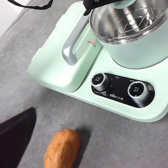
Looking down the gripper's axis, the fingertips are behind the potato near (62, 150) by 6.5in.
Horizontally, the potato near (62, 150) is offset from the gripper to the left.
